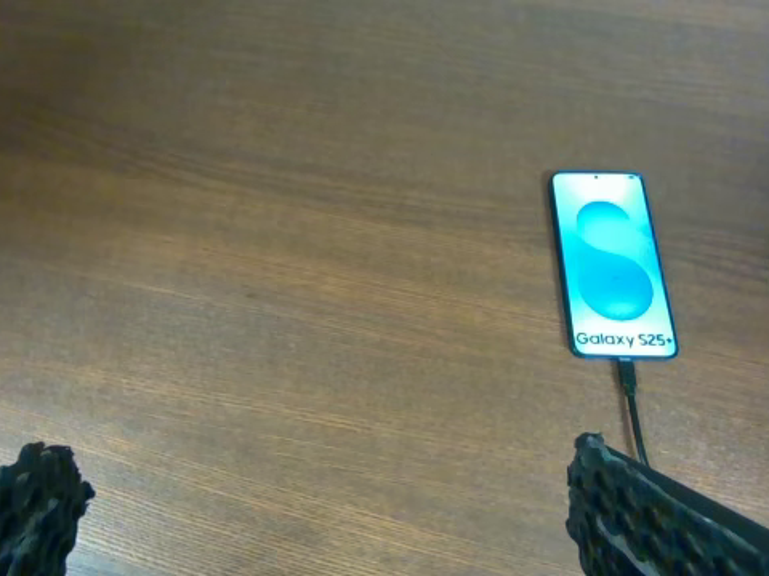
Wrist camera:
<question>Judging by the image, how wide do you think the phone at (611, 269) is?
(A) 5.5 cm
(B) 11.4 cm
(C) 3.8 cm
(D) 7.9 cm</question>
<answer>D</answer>
